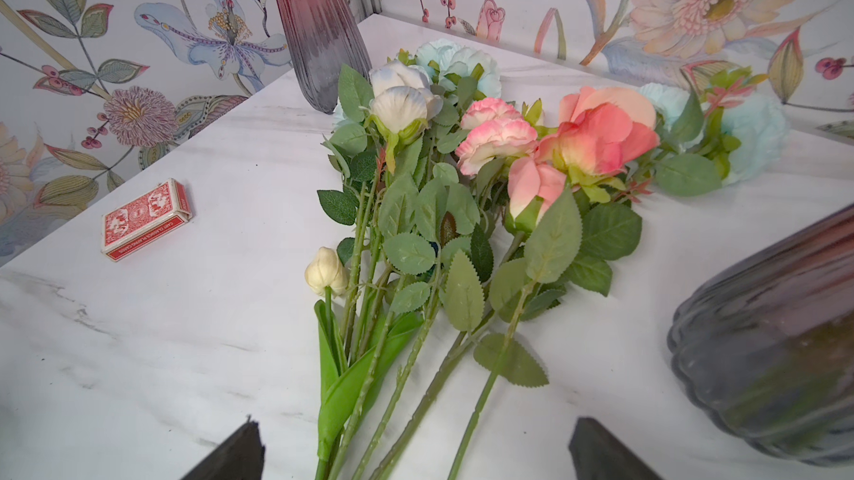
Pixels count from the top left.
Query: If the left side of the image is trimmed away right up to the gripper, is the stem near (526, 291) removed?
Result: no
Query: Viewed from the camera, which direction does the ribbed pink-grey vase near (325, 43) move if it trades places with the stem near (526, 291): right or left?
Result: right
Query: If the gripper moved right, as seen from its wrist camera, would that carry it toward the ribbed pink-grey vase near (325, 43)?
Result: no
Query: Calling sorted(objects, key=lambda o: o.y) on pixel coordinates with y pointing down, which is first, the cream tulip bud near (325, 271) or the ribbed pink-grey vase near (325, 43)?
Result: the ribbed pink-grey vase
Query: Suppose the red card box near (157, 212) moved straight down the image without any sideways drift. Would it end up in the right half of the frame?
Result: no
